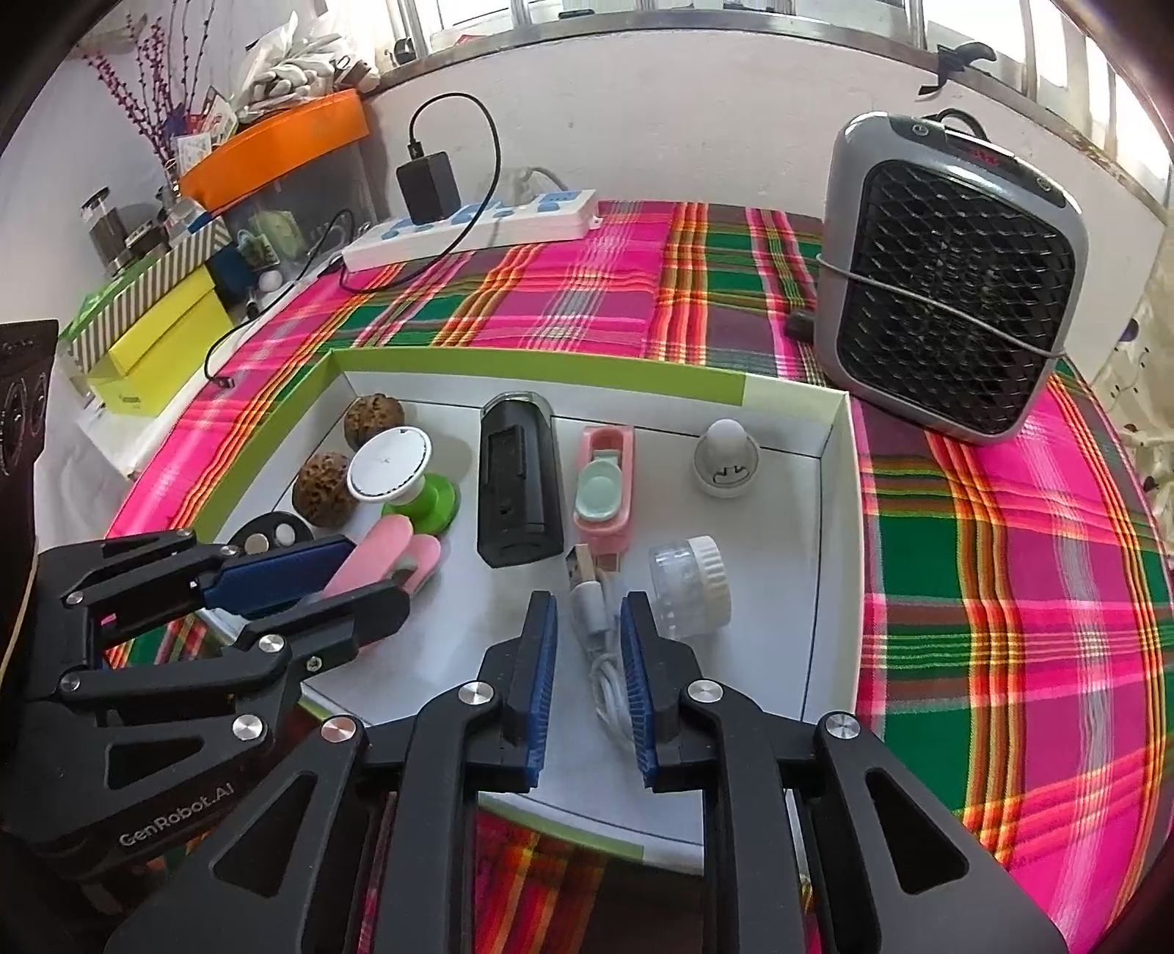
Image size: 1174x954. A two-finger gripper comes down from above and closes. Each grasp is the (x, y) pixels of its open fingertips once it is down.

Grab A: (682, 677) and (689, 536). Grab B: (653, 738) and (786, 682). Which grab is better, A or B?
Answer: A

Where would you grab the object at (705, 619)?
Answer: [[616, 611], [753, 591]]

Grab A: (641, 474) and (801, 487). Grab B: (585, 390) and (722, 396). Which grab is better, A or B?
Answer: A

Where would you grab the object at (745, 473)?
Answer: [[674, 475], [770, 478]]

